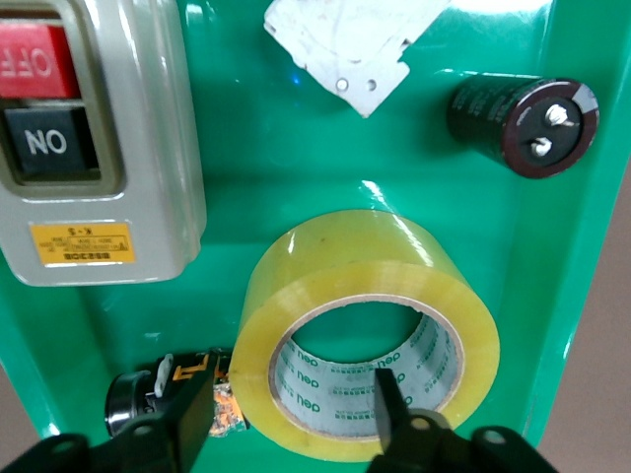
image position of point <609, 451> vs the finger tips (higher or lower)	lower
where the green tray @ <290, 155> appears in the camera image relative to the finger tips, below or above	above
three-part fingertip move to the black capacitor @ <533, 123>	right 3 inches, up 4 inches, back 2 inches
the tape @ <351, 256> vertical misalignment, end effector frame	up 2 inches
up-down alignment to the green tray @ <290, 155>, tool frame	up 4 inches
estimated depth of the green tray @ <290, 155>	6 inches
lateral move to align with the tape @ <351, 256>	right 1 inch
